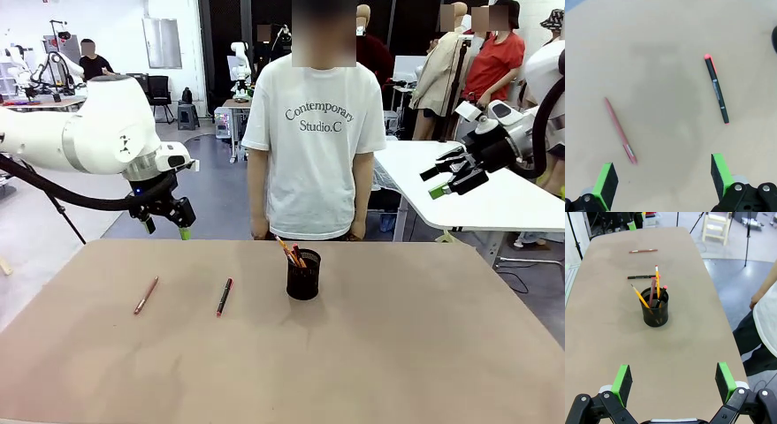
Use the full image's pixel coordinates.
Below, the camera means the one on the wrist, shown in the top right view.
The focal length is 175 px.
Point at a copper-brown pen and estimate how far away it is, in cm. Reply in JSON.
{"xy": [620, 132], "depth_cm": 32.4}
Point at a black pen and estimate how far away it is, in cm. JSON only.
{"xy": [717, 88], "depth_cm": 30.1}
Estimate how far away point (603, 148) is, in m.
0.34
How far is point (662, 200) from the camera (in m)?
0.36
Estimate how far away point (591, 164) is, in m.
0.35
